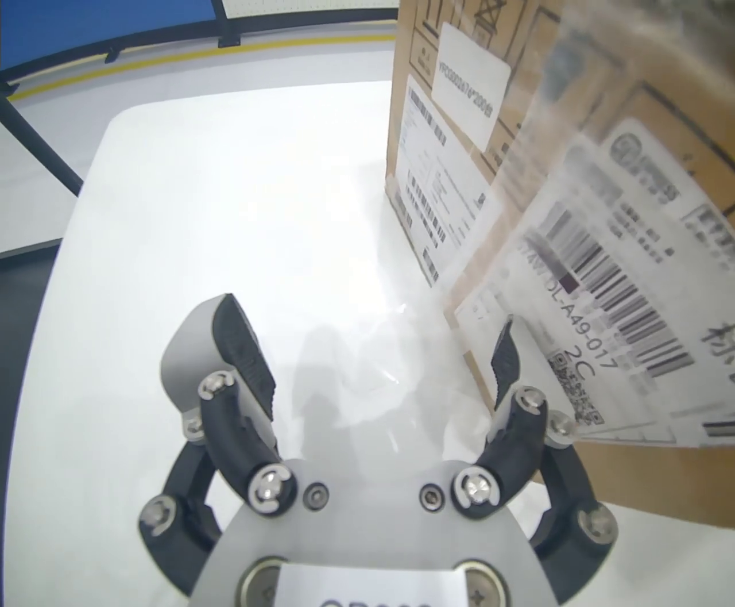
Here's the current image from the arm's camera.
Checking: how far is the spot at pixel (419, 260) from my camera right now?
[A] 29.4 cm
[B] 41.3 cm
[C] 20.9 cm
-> C
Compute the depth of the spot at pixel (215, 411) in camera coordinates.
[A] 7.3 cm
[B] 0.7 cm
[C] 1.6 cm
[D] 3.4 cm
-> A
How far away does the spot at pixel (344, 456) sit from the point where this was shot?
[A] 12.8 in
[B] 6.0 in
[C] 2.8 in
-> B
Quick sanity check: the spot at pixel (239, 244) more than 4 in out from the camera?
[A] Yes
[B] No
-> A
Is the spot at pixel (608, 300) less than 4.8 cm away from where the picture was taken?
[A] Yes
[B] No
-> B
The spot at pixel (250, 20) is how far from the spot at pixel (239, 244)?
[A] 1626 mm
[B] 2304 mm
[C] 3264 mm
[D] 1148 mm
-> B
